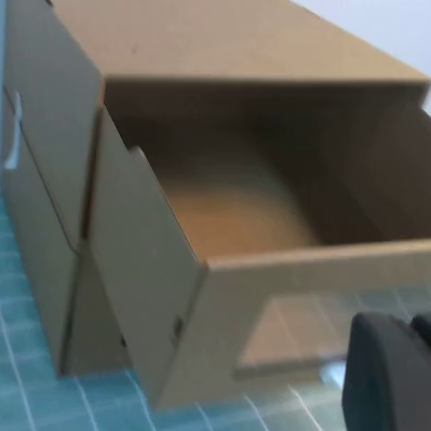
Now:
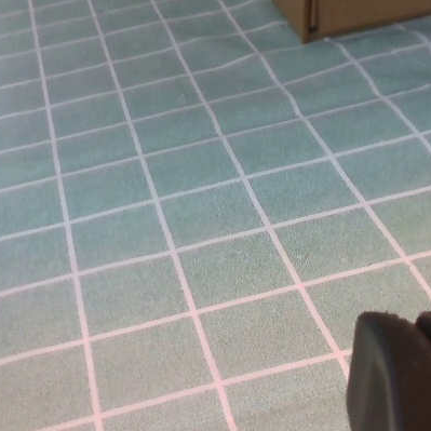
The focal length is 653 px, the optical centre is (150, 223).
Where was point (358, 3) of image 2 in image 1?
[97, 362]
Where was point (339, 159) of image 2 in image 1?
out of view
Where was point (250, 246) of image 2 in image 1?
out of view
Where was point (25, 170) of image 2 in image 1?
out of view
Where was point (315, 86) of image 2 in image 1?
out of view
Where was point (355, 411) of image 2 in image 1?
on the gripper
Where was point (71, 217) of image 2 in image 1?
out of view
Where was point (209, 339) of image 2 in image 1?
out of view
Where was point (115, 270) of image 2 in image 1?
out of view
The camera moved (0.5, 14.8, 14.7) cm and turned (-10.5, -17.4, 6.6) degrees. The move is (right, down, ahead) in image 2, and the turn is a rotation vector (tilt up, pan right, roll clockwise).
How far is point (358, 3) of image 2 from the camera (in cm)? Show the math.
In image 1: (97, 362)
Lens distortion: small
Without the rotation = (97, 362) rotated by (10.5, 17.4, -6.6) degrees = (307, 235)
Shift in y = 235 - 3 = 232 px
Pixels from centre = 235 - 223 = 12 px
Depth = (focal length · move down - pixels from centre · move ahead) / shift = (653 · 14.8 - 12 · 14.7) / 232 = (9664.4 - 176.4) / 232 = 9488 / 232 = 40.9 cm
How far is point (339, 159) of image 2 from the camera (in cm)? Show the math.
In image 1: out of view, so can't triangulate
Depth ≈ 34.4 cm
